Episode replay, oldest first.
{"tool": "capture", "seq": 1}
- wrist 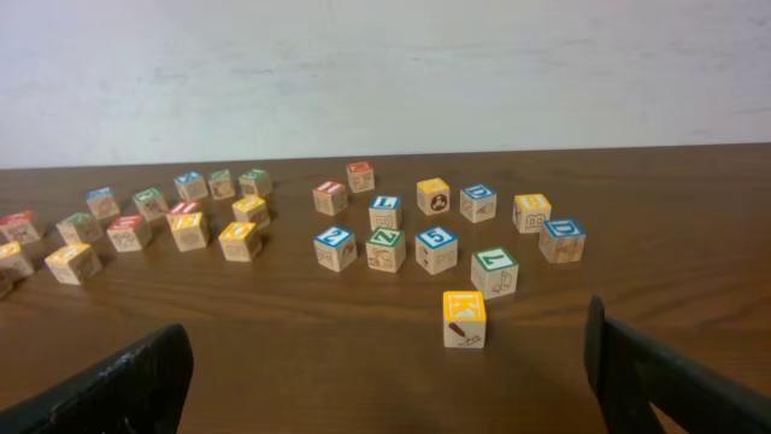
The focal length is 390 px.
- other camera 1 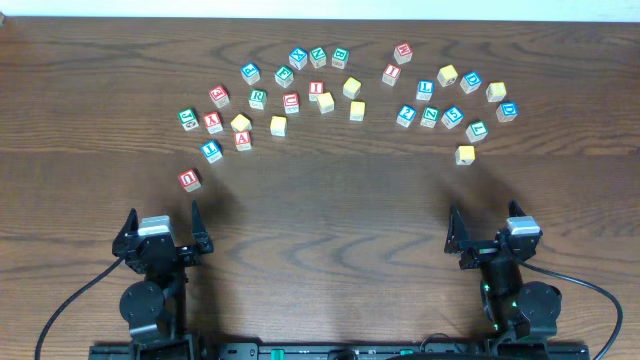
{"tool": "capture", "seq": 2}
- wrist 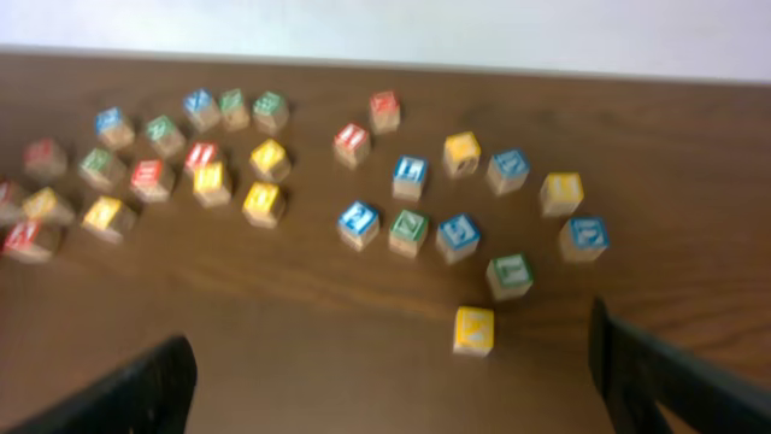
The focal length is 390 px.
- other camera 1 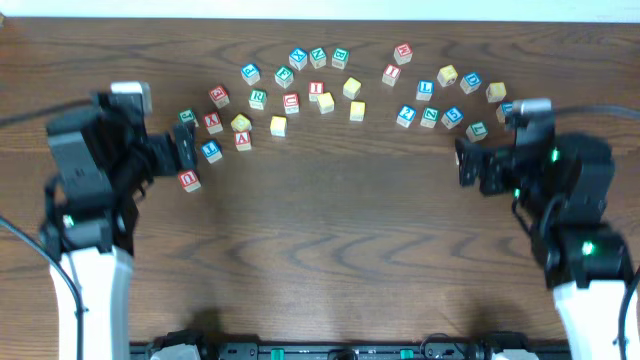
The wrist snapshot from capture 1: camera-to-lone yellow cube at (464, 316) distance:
28.3 cm
